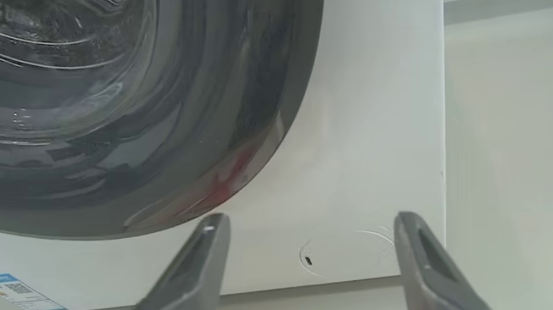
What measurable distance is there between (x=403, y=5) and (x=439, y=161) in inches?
5.98

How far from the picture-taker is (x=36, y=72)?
0.390m

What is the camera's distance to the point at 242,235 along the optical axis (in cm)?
46.3

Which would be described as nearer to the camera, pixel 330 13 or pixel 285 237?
pixel 330 13

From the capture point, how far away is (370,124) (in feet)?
1.167

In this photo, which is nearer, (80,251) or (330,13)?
(330,13)

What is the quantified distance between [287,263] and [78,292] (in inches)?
11.32

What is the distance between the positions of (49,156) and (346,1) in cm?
28.0

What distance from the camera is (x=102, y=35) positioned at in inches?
14.28

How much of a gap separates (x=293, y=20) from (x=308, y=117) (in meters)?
0.091

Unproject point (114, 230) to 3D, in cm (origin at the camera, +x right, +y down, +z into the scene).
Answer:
(-15.1, 7.2, 40.9)

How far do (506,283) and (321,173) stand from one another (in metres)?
0.298

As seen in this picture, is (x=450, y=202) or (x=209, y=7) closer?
(x=209, y=7)

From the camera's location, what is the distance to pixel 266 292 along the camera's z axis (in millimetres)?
581

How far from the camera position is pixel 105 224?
407mm

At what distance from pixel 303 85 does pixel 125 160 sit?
168 millimetres

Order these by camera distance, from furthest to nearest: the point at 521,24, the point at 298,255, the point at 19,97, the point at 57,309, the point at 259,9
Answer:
the point at 521,24 > the point at 57,309 > the point at 298,255 > the point at 19,97 > the point at 259,9

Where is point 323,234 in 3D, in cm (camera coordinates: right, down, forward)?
(5.1, 8.7, 45.6)

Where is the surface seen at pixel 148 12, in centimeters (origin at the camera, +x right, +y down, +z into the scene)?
(-8.5, -9.5, 31.1)

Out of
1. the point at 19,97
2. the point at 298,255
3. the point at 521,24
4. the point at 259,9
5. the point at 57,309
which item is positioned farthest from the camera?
the point at 521,24

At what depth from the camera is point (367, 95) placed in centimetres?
33.6

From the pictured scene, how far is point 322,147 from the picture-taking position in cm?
37.4

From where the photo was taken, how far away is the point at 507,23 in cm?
94.1
